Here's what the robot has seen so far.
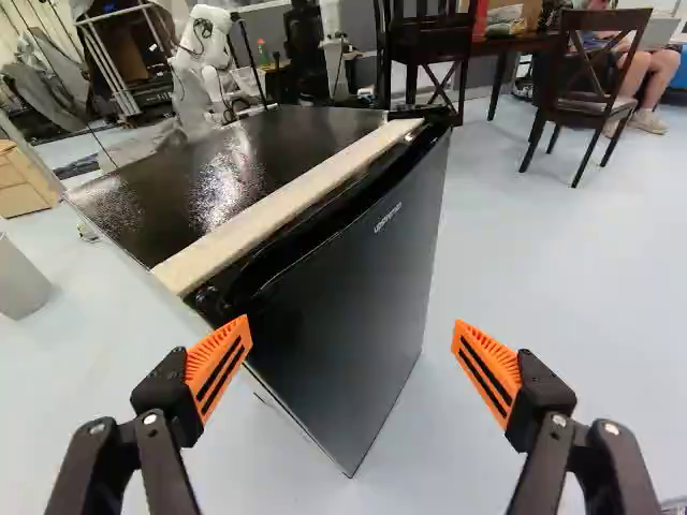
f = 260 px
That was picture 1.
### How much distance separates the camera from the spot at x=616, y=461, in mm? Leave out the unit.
85

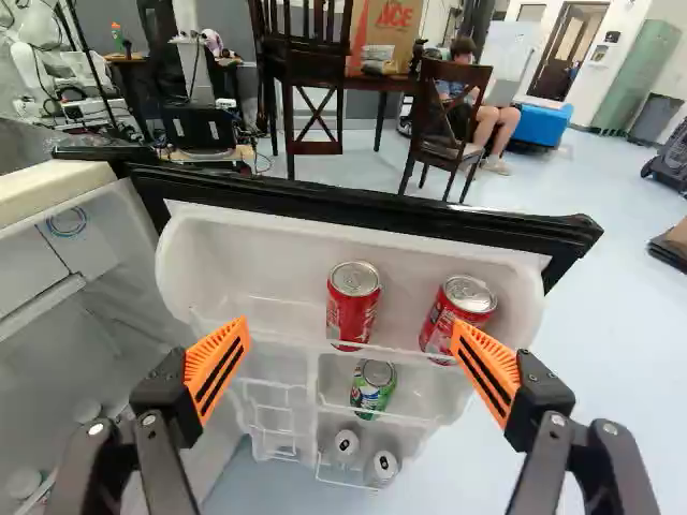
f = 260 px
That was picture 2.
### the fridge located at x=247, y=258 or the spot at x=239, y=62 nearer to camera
fridge located at x=247, y=258

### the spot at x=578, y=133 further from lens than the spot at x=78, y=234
Yep

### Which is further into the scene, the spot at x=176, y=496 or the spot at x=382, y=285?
spot at x=382, y=285

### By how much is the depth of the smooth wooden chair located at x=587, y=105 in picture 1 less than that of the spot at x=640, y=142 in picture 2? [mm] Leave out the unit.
3541

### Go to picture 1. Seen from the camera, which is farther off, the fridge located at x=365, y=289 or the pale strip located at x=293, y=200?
fridge

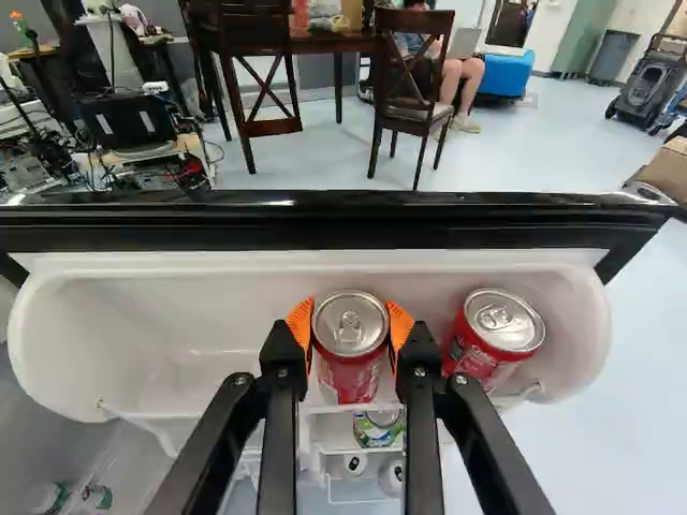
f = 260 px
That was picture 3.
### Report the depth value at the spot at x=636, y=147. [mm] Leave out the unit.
2541

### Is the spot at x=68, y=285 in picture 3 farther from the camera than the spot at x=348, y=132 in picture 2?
Nope

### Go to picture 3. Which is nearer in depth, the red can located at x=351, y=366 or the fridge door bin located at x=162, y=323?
red can

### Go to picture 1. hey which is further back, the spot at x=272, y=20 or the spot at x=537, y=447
spot at x=272, y=20

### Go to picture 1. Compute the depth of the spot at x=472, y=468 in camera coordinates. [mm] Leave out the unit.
705

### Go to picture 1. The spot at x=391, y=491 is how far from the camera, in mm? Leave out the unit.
691

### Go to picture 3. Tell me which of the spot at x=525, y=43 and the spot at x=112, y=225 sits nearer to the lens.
spot at x=112, y=225

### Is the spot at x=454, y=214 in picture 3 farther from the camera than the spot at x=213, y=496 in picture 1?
Nope

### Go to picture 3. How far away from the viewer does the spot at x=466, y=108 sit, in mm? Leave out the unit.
2528

